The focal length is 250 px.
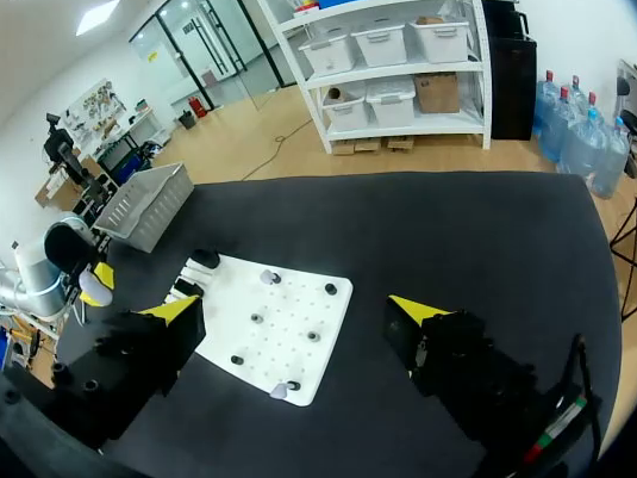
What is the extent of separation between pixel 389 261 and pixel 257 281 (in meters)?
0.178

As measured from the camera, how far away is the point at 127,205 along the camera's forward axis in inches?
25.99

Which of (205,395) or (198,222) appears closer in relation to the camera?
(205,395)

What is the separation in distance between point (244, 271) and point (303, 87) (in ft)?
4.639

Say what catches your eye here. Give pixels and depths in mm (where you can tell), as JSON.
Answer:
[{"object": "board", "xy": [297, 355], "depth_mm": 261}, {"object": "grey box", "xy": [144, 203]}]

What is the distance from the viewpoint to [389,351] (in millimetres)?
236

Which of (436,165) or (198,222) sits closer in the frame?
(198,222)

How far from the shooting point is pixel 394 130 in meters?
1.456

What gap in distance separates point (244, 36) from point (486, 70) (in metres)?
3.086

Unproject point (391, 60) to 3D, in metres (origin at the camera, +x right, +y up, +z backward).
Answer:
(0.421, 0.968, -1.092)

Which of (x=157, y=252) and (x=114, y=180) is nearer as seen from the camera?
(x=157, y=252)

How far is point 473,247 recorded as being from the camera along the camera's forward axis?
0.265m

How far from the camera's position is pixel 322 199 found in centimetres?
40.5

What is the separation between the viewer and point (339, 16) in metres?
1.214

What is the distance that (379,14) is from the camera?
111.6 cm

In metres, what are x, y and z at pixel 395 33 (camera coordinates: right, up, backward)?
(0.426, 1.038, -0.936)

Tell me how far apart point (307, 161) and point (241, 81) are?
2.399m

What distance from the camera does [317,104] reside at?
1539mm
